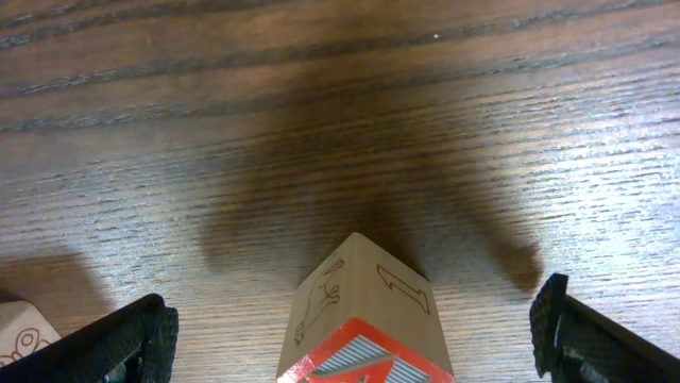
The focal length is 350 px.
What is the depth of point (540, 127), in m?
0.079
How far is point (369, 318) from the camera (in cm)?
7.3
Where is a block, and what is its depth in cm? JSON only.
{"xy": [364, 334], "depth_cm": 7.2}
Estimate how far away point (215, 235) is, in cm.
9.9
